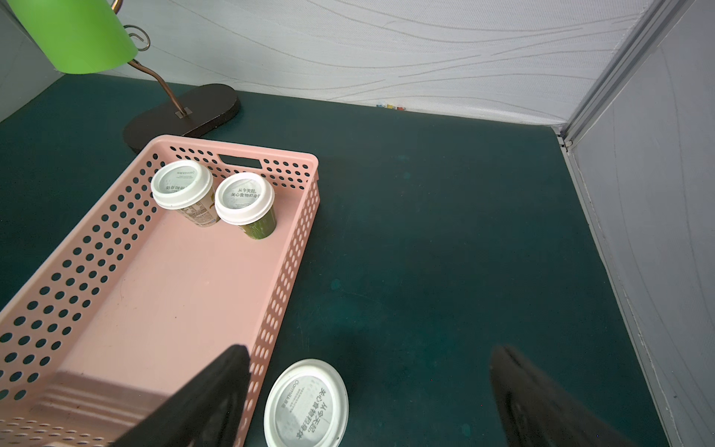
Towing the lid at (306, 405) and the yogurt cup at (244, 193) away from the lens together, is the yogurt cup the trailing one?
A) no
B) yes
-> A
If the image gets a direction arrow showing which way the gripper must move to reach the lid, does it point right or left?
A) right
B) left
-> B
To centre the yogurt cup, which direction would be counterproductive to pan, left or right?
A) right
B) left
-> A
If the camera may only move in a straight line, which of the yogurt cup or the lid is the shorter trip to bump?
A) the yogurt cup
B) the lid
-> B
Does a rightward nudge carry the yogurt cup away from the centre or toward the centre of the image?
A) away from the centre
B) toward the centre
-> B
